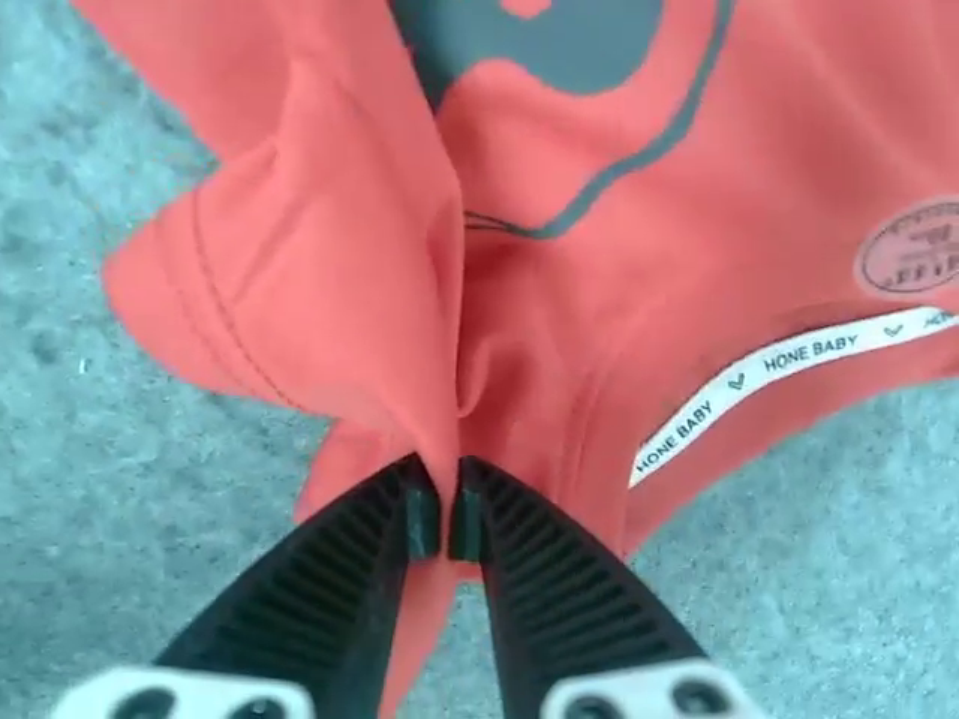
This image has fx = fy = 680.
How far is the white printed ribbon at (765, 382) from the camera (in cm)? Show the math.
Real size ≈ 7.9 cm
Opposite edges: (643, 443), (918, 307)
Apparent size = √((918 − 643)² + (443 − 307)²) = 307 px
Distance from the camera = focal length × real size / apparent size = 680 × 7.9 / 307 = 17.5 cm
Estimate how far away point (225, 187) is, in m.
0.13
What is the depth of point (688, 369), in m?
0.17
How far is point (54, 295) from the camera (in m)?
0.15
